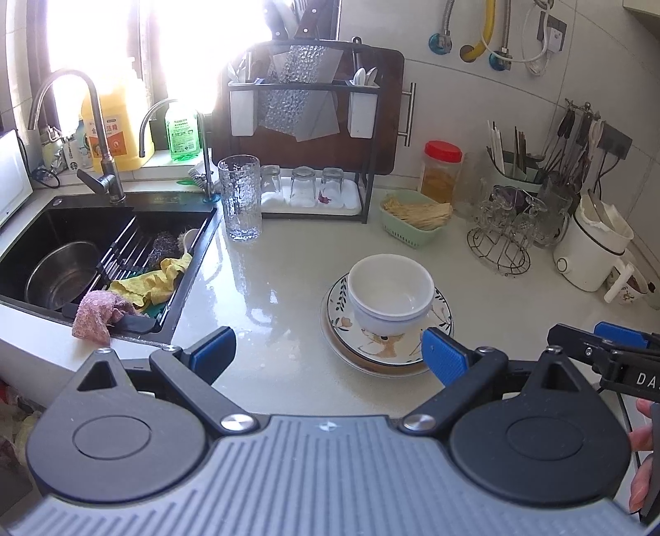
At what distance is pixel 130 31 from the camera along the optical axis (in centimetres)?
55.8

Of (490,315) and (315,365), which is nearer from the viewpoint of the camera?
(315,365)

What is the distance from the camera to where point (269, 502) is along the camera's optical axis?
0.123 feet

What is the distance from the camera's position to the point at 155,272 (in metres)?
0.60

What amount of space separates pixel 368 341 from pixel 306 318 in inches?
4.26

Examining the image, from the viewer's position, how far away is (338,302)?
1.507 feet

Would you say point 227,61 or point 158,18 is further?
point 158,18

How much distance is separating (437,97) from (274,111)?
389 millimetres

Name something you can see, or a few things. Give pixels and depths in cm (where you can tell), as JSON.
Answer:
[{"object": "pale table", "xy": [288, 268], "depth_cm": 55.8}, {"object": "wider brownish plate", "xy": [373, 365], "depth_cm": 38.1}, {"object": "floral plate", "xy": [439, 325]}, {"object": "black sink", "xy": [82, 231], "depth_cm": 72.1}, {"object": "yellow cloth", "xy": [159, 280], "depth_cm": 55.4}, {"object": "tall textured glass", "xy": [240, 198]}]

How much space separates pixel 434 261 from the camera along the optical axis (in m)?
0.60

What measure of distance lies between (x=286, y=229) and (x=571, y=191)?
77.5cm

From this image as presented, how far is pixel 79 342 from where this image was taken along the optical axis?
0.38 metres

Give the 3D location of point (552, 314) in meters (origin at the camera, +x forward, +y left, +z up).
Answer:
(0.506, -0.458, -0.115)

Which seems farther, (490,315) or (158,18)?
(158,18)

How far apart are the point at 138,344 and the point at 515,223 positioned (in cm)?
79.3

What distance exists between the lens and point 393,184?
2.640ft

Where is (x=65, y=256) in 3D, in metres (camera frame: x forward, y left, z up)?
(0.694, 0.813, 0.006)

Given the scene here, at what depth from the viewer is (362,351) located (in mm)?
396
